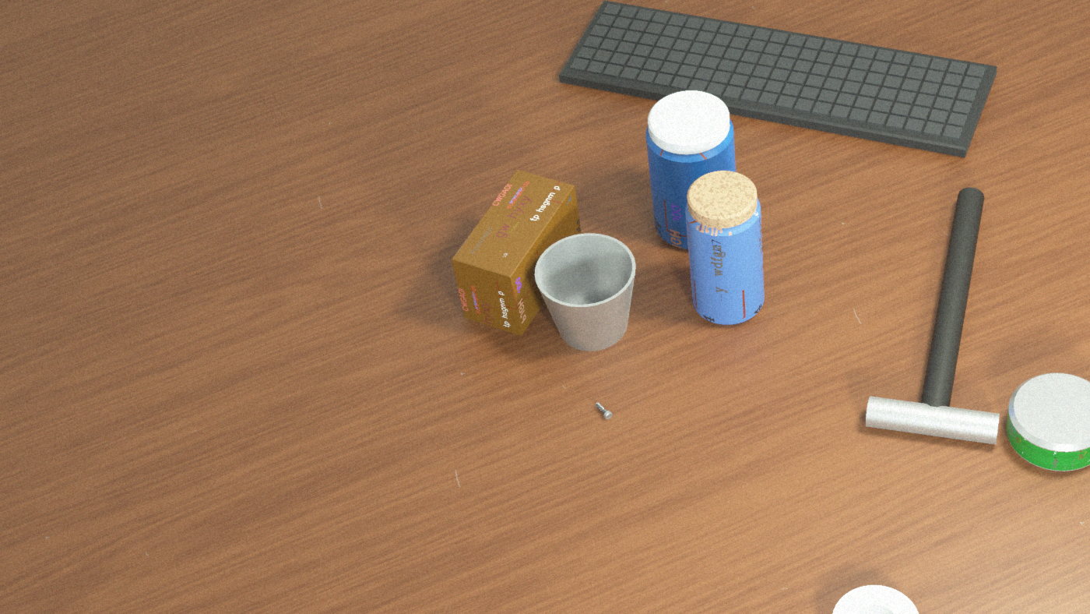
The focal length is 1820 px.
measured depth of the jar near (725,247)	5.2 feet.
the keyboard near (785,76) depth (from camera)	6.2 feet.
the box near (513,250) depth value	5.4 feet.
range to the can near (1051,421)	5.0 feet.
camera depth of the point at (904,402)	5.1 feet.
